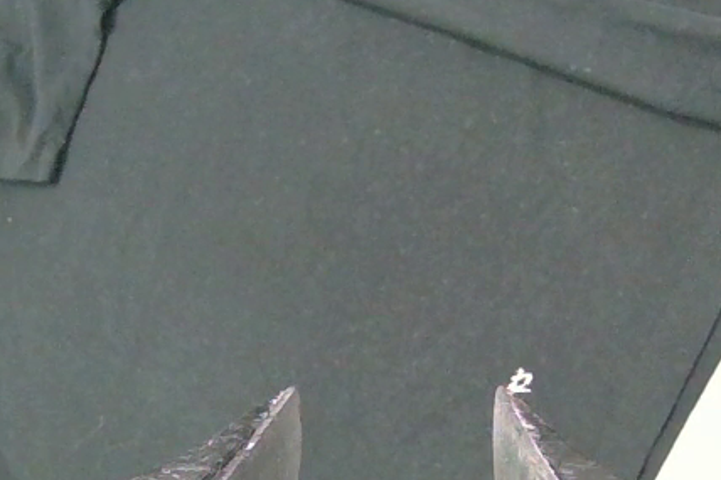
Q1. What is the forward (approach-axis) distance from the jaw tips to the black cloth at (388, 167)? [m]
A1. 0.198 metres

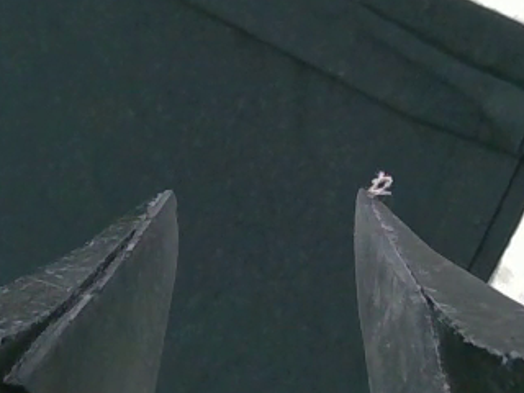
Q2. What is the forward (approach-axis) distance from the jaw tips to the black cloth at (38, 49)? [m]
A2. 0.208 metres

